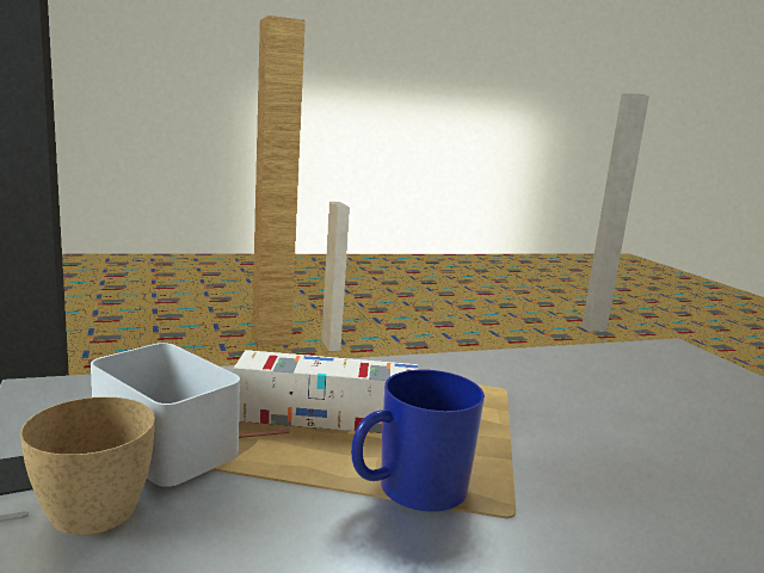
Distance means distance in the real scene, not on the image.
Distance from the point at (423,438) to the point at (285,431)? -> 7.4 inches
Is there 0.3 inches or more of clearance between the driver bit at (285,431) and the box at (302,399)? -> Yep
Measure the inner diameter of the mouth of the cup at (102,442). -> 3.7 inches
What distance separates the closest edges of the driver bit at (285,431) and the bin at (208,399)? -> 0.4 inches
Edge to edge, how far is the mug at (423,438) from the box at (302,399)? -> 1.9 inches
